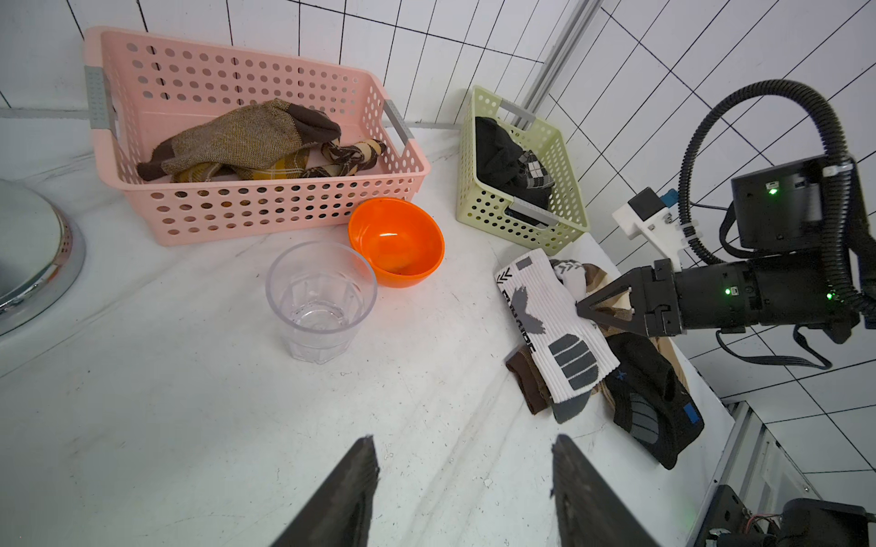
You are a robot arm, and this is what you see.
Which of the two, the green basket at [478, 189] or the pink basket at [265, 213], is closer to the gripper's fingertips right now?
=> The pink basket.
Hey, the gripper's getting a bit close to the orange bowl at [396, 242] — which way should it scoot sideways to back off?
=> Right.
